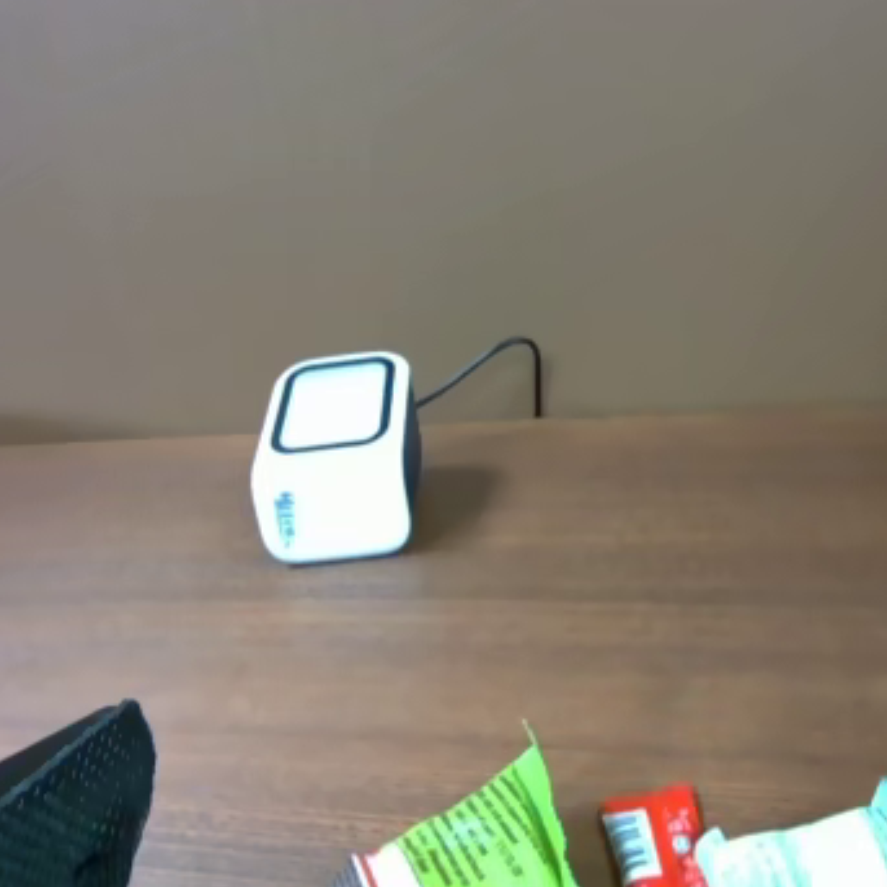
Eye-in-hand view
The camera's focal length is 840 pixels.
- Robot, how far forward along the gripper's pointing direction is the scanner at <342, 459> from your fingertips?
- ~36.2 centimetres
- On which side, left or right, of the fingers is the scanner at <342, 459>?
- left
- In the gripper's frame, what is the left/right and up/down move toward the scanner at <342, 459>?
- left 12.5 centimetres, then down 13.8 centimetres
